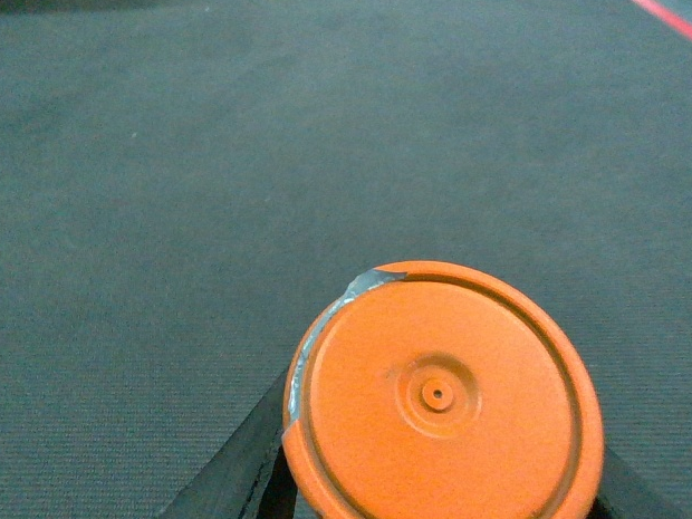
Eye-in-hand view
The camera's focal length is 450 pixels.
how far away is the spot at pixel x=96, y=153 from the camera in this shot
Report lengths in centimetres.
around 44.7 cm

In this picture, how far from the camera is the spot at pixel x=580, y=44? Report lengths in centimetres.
around 61.7 cm

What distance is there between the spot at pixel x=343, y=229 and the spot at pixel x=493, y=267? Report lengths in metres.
around 0.112 m

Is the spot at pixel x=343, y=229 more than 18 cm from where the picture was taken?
yes

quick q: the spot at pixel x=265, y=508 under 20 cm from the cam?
yes

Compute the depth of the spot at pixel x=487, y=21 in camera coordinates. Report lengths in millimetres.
around 703 mm

